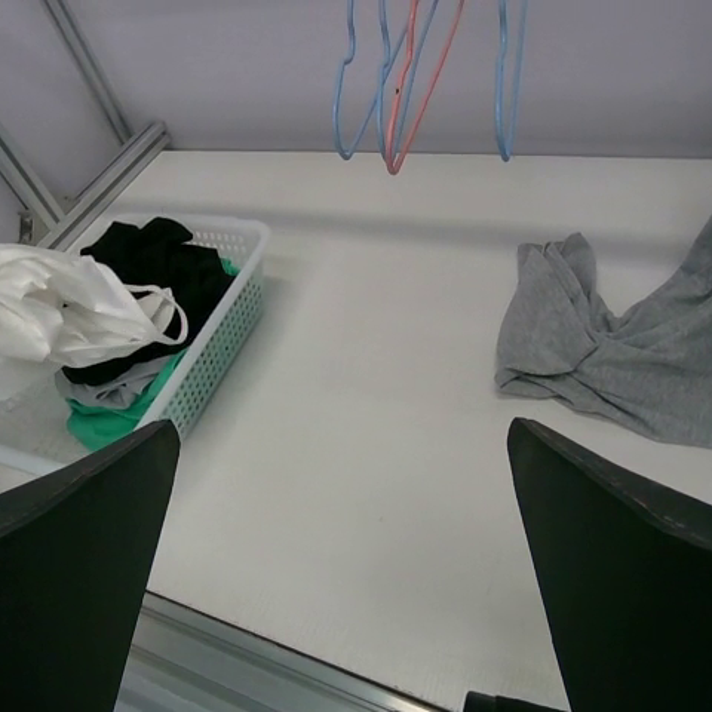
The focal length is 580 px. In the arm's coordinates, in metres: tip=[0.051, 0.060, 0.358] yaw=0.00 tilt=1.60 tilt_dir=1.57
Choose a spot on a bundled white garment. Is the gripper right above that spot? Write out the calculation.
Bundled white garment: at (58, 310)
Going straight down, the gripper lands at: (449, 708)
Offset right in the image ≈ -0.283 m
Offset up in the image ≈ 0.267 m
Image right, in the arm's axes = (cos(yaw), sin(yaw)) = (cos(0.00), sin(0.00)) = (1.000, 0.000)
Image up, in the arm's axes = (-sin(yaw), cos(yaw)) = (0.000, 1.000)
Move = offset right · image right + offset up · image up = -0.283 · (1.000, 0.000) + 0.267 · (0.000, 1.000) = (-0.283, 0.267) m
New position = tip + move = (0.051, 0.060) + (-0.283, 0.267) = (-0.232, 0.327) m
Length of the move = √((-0.283)² + 0.267²) = 0.389 m
Lined up (within 0.02 m)? 0.389 ≥ 0.02, so no
